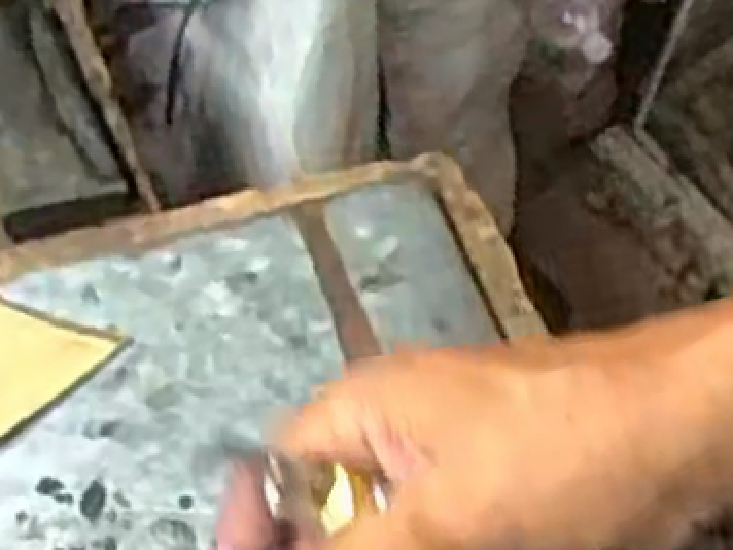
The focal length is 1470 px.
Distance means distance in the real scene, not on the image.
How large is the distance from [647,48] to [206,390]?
1.41m

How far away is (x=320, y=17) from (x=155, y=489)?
52.7 centimetres

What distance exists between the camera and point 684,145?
6.261 feet

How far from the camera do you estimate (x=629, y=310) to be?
5.724ft

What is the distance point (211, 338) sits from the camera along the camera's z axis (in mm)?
508

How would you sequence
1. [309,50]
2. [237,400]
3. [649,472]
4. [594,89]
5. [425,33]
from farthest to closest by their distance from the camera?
1. [594,89]
2. [425,33]
3. [309,50]
4. [237,400]
5. [649,472]

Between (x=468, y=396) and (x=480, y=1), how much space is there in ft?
2.98

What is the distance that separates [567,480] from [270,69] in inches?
26.68

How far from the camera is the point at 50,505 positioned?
1.533 feet

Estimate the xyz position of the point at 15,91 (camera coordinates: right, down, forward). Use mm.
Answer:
(-150, -78, 620)

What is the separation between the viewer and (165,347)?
0.51 metres

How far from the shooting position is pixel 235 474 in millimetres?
378

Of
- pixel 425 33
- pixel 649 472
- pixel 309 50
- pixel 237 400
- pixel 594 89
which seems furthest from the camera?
pixel 594 89

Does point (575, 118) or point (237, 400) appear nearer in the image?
point (237, 400)

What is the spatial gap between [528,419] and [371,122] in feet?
2.28

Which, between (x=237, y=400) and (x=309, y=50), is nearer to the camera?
(x=237, y=400)

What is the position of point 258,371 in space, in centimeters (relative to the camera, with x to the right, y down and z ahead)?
(-3.7, 3.3, 50.0)

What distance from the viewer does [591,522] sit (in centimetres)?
35.4

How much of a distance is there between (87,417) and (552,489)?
0.19 meters

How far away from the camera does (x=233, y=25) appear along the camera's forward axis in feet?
3.19

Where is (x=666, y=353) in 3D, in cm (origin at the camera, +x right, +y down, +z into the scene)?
(7.2, 1.9, 36.0)

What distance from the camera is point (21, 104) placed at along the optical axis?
61.4cm
